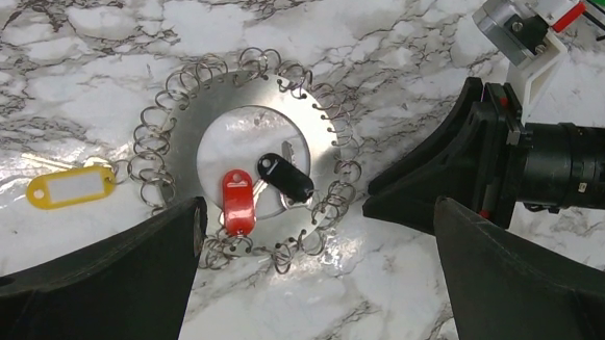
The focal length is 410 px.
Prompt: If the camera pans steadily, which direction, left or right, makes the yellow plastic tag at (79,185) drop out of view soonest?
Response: Right.

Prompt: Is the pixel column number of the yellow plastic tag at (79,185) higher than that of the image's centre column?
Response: No.

